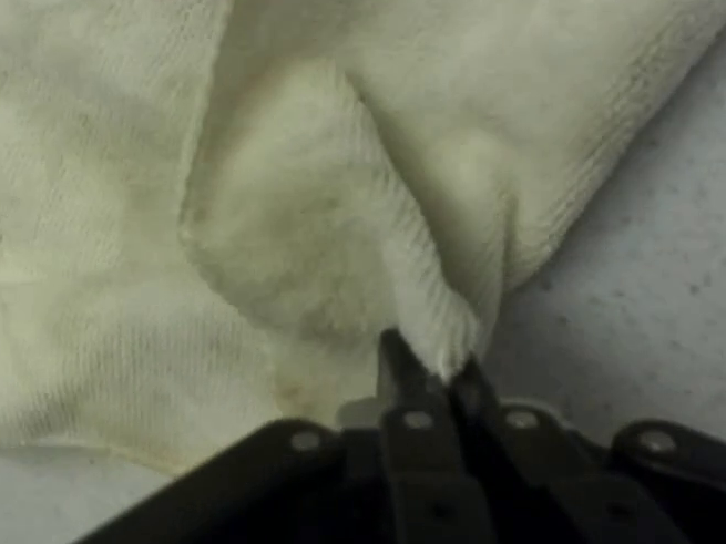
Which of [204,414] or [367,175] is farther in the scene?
[204,414]

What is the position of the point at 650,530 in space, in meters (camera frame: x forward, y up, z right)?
(0.098, -0.030, 0.033)

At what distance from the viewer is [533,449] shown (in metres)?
0.123

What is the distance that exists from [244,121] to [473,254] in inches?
2.43

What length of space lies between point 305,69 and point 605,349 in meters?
0.101

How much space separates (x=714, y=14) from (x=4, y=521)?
0.285 metres

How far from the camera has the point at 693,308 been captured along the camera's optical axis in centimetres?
19.9

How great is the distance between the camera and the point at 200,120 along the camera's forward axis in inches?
7.55

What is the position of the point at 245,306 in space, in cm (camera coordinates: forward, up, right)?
(19.1, -0.8, -2.8)

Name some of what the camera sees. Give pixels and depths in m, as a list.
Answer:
- towel [53, 155]: 0.218 m

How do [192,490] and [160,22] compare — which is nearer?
[192,490]

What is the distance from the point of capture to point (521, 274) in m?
0.187

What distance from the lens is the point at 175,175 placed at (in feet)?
0.664

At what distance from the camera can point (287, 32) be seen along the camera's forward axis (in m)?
0.186

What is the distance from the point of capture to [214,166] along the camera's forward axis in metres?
0.194

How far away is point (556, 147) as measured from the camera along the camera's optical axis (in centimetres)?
17.6

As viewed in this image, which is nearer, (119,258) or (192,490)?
(192,490)

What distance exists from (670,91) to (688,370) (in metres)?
0.070
